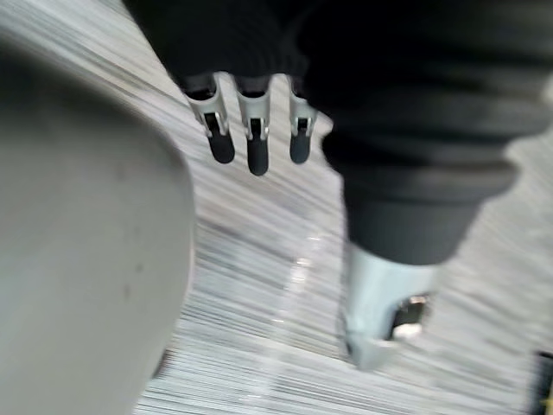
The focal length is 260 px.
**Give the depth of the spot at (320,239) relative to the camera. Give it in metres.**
About 0.671 metres.

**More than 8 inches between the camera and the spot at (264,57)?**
No.

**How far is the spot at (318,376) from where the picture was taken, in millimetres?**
That's 650 millimetres.

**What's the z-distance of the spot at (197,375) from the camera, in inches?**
20.6 inches from the camera.

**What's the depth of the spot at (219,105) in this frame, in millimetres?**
It's 170 millimetres away.

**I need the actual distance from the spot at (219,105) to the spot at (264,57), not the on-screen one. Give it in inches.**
3.6 inches

